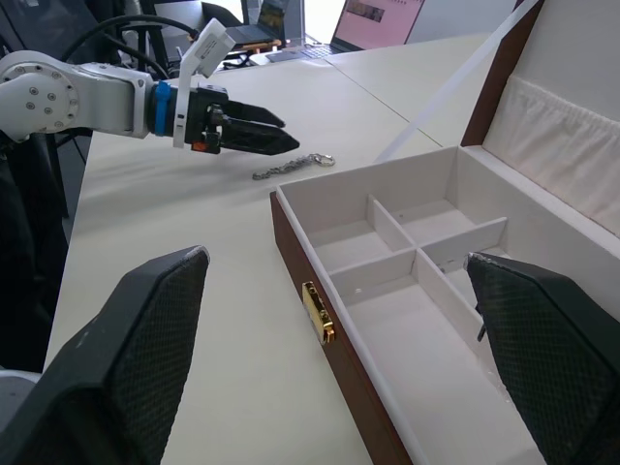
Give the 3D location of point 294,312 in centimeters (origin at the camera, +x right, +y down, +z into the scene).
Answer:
(-0.9, 5.4, 26.1)

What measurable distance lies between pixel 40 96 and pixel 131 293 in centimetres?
31.6

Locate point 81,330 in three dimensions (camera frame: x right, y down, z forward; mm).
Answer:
(-37, 16, 62)

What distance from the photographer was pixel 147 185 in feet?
1.28

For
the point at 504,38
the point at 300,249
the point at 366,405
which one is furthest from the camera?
the point at 504,38

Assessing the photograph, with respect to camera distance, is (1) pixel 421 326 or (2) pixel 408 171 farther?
(2) pixel 408 171

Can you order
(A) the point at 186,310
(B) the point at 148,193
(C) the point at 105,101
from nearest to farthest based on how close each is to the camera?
(A) the point at 186,310 < (C) the point at 105,101 < (B) the point at 148,193

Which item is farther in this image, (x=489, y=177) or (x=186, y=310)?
(x=489, y=177)

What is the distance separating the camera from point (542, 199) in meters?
0.26

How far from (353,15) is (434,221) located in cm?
107.0

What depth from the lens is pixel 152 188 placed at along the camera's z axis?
0.39 meters

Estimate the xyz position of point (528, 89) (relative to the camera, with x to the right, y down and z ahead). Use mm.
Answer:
(165, -109, 280)

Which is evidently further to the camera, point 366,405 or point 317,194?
point 317,194

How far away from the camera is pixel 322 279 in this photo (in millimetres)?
212

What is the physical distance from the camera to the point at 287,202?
0.26 metres

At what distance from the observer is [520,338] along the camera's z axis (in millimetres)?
79

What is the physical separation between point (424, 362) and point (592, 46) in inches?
8.95

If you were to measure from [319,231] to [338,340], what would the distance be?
0.423ft

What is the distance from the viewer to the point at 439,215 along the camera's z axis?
32.6cm

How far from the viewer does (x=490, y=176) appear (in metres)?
0.29

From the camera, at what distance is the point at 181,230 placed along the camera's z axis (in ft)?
1.09

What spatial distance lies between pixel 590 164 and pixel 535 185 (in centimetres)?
3.9

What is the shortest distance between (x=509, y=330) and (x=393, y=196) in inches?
9.54
